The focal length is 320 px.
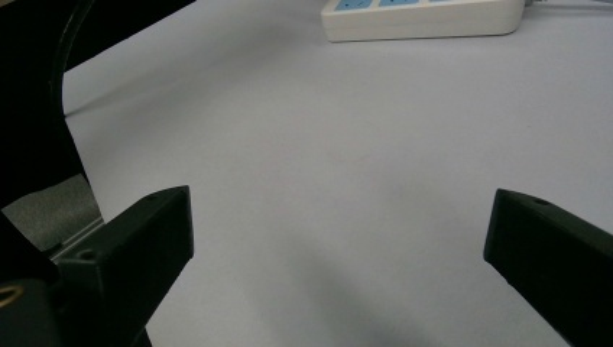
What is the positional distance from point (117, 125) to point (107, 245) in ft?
1.06

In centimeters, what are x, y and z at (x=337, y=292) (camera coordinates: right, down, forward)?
(1.5, 5.9, 15.4)

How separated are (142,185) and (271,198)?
121 millimetres

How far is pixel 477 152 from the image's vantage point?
18.2cm

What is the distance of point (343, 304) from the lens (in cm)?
14.9

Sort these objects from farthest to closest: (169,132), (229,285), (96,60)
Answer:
(96,60) > (169,132) > (229,285)

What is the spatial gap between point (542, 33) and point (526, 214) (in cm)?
22.6

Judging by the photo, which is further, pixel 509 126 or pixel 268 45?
pixel 268 45

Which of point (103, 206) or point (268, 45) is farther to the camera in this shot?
point (268, 45)

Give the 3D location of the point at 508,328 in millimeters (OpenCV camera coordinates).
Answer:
(81, 62, 124)

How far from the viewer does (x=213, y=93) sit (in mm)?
318

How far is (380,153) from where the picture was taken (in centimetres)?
20.2

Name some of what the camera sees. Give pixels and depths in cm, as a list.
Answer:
- strip [421,19]: 26.0 cm

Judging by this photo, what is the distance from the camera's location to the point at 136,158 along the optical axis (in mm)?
282

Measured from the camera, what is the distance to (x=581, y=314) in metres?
0.07

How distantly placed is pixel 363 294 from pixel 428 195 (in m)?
0.07

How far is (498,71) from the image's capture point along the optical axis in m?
0.22

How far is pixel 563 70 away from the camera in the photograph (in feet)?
0.67
